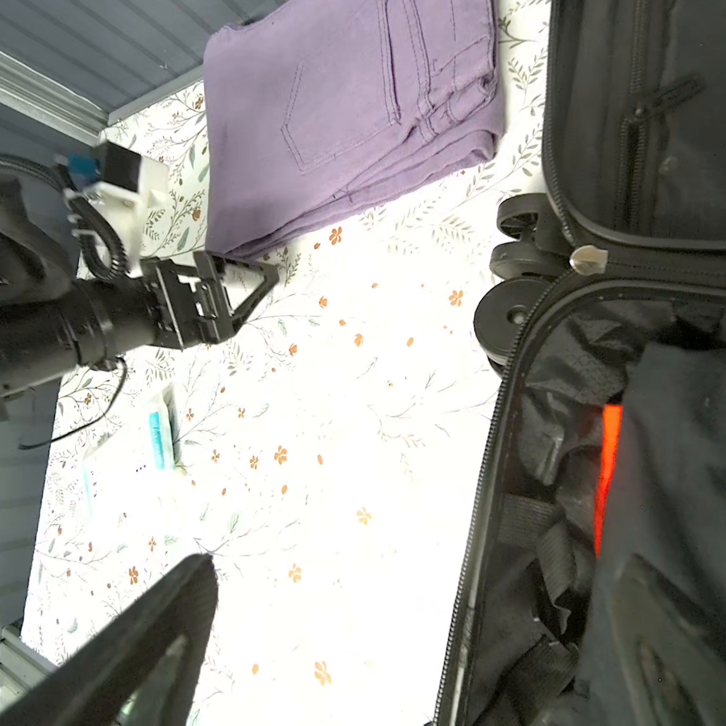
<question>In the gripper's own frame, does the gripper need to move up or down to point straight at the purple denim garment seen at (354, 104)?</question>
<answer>up</answer>
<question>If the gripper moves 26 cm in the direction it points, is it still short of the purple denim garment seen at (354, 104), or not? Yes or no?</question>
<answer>Yes.</answer>
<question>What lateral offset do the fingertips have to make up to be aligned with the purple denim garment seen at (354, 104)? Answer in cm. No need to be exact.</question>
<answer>5 left</answer>
